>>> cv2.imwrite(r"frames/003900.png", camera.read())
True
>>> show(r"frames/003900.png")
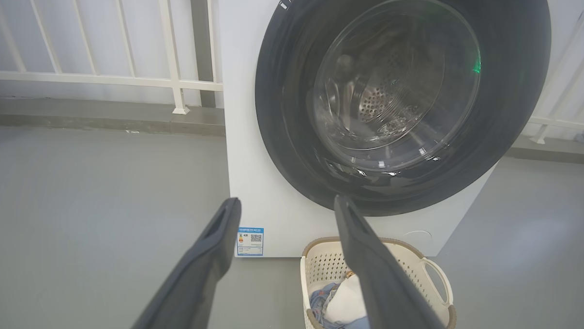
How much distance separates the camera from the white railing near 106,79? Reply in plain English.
Maybe 108.6 cm.
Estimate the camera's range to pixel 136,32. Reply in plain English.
Approximately 101.2 cm.
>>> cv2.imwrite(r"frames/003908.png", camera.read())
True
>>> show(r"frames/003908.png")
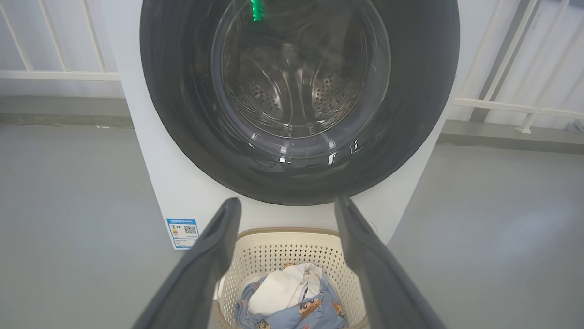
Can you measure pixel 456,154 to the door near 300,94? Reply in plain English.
Straight line: 114.5 cm.
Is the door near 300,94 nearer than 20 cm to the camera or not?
No.
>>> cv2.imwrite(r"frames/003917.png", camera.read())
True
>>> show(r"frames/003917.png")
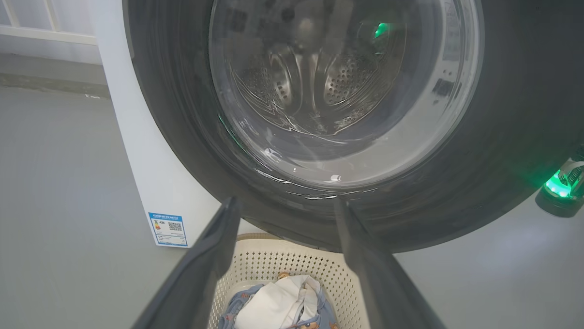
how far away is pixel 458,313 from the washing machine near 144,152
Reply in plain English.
I'd say 74.3 cm.
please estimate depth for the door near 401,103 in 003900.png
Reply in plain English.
48.1 cm from the camera.
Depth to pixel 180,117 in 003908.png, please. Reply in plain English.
Its depth is about 39.9 cm.
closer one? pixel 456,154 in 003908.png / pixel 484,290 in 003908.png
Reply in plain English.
Pixel 484,290 in 003908.png sits closer.
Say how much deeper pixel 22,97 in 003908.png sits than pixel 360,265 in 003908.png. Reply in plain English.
Pixel 22,97 in 003908.png is 111.3 cm farther back.
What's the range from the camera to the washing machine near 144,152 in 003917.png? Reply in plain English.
40.0 cm.
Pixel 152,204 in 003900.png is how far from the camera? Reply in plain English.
Roughly 77.9 cm from the viewpoint.
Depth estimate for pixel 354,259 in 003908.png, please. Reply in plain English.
9.0 cm, roughly.
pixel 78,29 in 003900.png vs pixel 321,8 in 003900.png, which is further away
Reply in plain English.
It would be pixel 78,29 in 003900.png.
